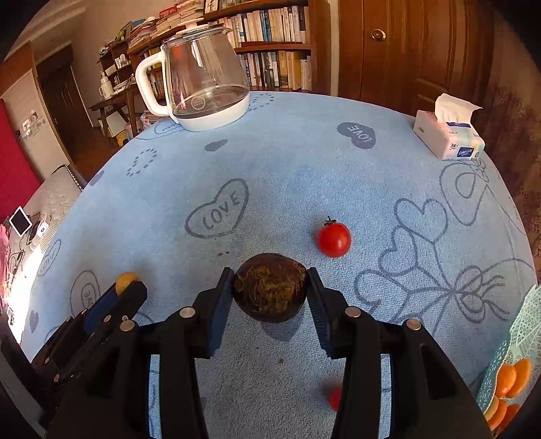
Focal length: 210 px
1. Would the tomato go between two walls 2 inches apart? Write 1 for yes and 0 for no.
1
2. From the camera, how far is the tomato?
Around 6.3 inches
